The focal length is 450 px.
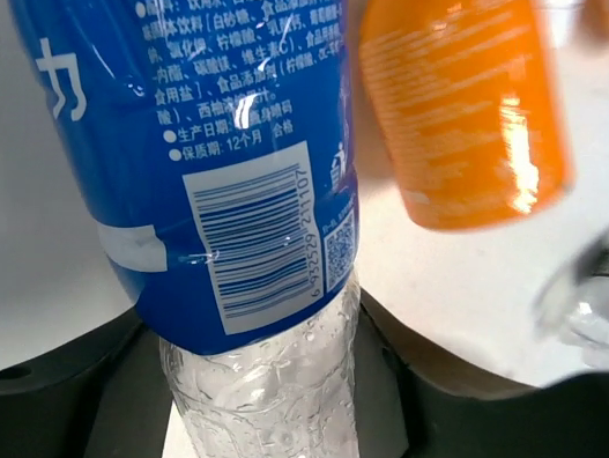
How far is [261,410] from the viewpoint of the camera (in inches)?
4.59

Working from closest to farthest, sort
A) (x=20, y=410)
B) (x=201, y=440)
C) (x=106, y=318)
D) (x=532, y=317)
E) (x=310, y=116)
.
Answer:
(x=20, y=410)
(x=310, y=116)
(x=201, y=440)
(x=106, y=318)
(x=532, y=317)

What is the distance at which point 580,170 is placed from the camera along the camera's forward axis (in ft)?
1.01

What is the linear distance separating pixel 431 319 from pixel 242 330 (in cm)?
22.0

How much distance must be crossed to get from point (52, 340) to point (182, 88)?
0.14m

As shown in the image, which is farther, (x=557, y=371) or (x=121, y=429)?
(x=557, y=371)

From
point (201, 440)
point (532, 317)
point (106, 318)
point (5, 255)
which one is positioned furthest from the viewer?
point (532, 317)

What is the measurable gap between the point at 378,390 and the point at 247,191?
4.8 centimetres

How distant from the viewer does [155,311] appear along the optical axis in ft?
0.29

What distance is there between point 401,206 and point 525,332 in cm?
19.1

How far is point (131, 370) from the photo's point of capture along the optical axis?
0.298ft

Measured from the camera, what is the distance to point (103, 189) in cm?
7.8

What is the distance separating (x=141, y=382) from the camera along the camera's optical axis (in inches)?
3.84

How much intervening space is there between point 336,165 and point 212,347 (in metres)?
0.04

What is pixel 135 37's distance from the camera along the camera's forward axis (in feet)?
0.22

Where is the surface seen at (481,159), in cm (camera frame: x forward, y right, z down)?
(14.9, 5.7, -2.2)

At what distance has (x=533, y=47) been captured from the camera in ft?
0.46

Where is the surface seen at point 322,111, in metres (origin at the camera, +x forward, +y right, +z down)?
(0.082, 0.003, -0.021)

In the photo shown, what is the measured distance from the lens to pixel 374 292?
24.8cm

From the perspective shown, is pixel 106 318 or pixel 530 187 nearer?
pixel 530 187

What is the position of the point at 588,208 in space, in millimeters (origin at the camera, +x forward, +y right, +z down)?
(331, 204, -14)

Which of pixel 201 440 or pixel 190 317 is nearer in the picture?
pixel 190 317
